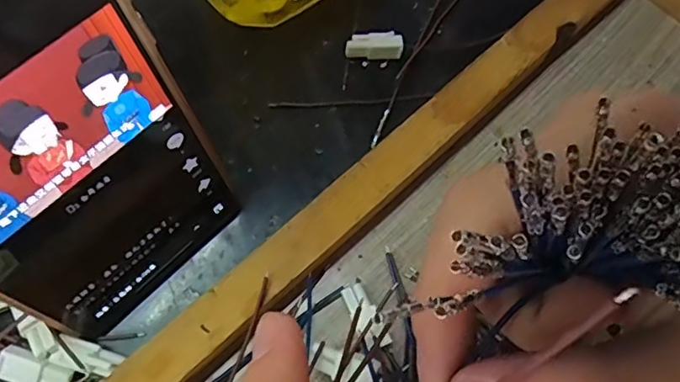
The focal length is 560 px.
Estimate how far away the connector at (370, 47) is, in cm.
25.9
